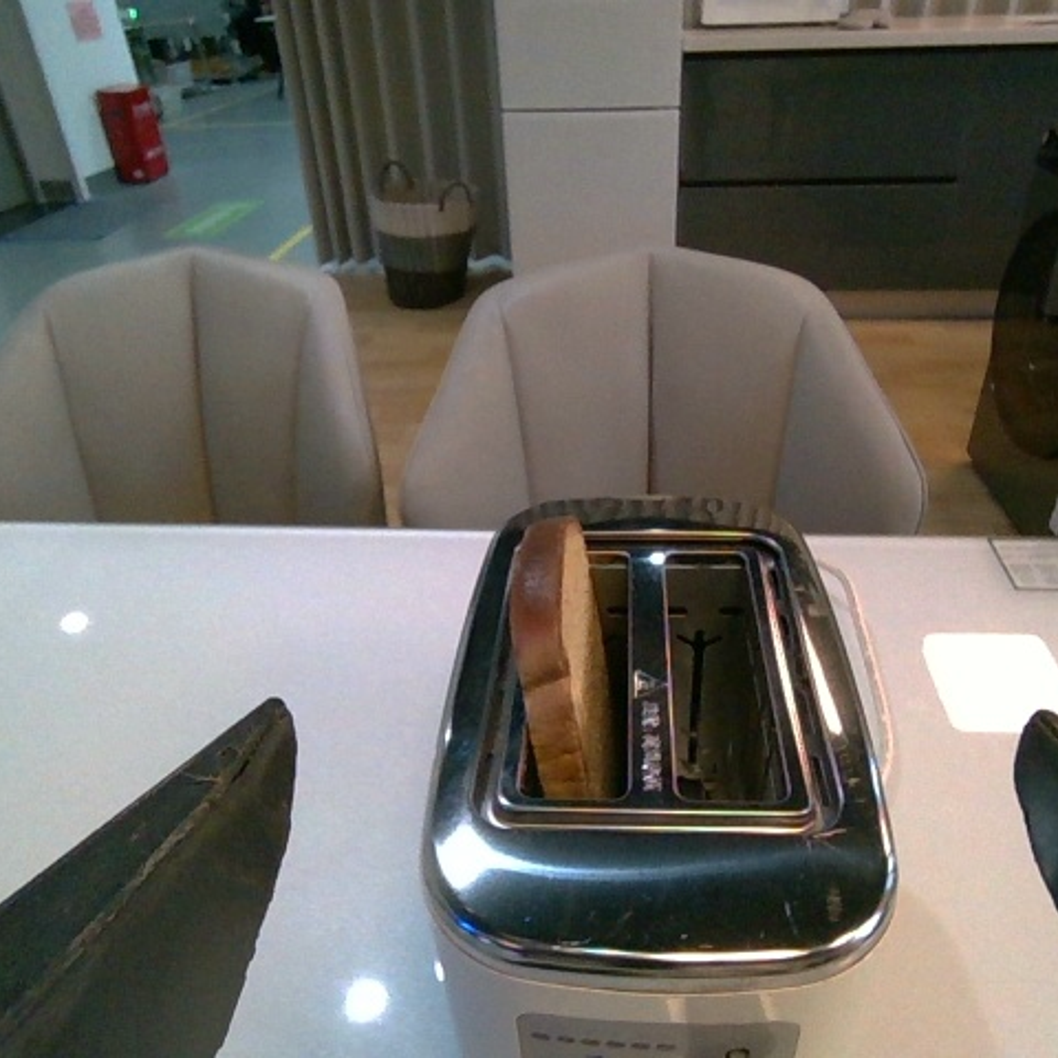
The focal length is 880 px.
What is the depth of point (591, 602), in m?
0.388
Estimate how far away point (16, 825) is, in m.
0.528
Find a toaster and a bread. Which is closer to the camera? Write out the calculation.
Toaster: pixel (677, 915), depth ≈ 25.7 cm
Bread: pixel (554, 627), depth ≈ 30.9 cm
Compare the depths: 25.7 < 30.9
Closer: toaster
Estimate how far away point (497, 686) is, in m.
0.342
